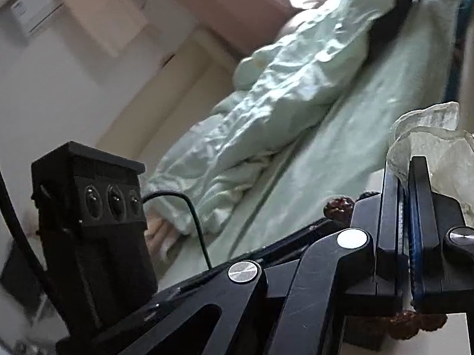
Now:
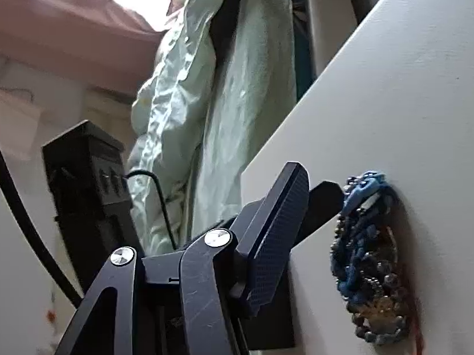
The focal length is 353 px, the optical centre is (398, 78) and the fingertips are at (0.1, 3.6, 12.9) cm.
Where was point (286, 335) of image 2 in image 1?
[376, 339]
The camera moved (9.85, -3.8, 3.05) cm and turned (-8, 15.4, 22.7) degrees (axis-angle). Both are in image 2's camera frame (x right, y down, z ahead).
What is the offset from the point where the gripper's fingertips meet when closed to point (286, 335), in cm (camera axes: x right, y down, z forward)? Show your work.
In image 1: (376, 339)
Lens distortion: too large to triangulate
Estimated depth ≈ 24.9 cm
Right of the camera ≈ -10.3 cm
Down from the camera ≈ 23.7 cm
Offset = (right, down, depth) − fingertips = (-10.3, 23.7, 24.9) − (0.1, 3.6, 12.9) = (-10.4, 20.1, 12.0) cm
Between the fingers? no
